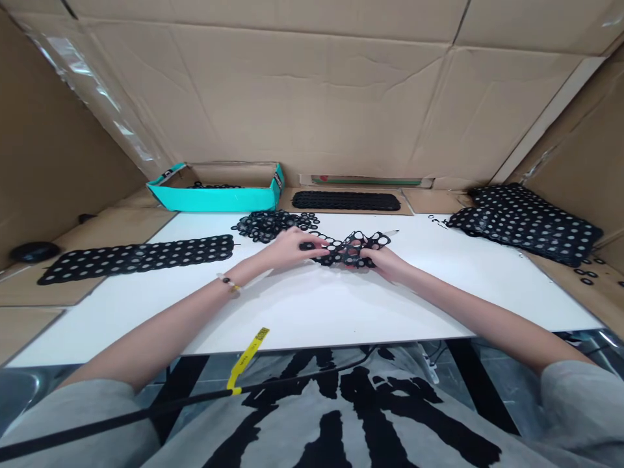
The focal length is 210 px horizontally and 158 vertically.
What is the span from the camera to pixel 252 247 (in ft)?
1.611

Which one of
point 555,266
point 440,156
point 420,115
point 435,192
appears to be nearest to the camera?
point 555,266

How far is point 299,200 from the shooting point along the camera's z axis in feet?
2.054

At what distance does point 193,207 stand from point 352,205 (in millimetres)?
422

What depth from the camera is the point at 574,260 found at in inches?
15.21

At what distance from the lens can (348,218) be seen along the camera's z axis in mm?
573

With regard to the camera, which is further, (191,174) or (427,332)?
(191,174)

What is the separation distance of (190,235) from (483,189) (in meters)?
0.877

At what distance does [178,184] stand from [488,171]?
3.215 ft

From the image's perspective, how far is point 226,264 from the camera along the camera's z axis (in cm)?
45.3

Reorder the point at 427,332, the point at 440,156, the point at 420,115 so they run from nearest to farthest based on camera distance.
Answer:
the point at 427,332, the point at 420,115, the point at 440,156

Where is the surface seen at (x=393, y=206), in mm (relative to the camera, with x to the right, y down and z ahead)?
(244, -109, 596)

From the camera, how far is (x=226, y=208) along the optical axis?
1.921 feet

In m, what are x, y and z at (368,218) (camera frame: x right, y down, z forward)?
(0.160, -0.057, 0.568)

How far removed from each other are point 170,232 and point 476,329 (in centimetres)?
65.5

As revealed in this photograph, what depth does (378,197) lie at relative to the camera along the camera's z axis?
63.5 cm

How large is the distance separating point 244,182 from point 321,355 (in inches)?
25.84

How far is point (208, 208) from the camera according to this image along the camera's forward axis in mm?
590

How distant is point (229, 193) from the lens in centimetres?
54.2

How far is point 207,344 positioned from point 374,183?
2.487ft

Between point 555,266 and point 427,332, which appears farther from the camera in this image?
point 555,266

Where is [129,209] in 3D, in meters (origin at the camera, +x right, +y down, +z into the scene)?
(-0.474, -0.088, 0.629)

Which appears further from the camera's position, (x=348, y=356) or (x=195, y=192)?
(x=195, y=192)
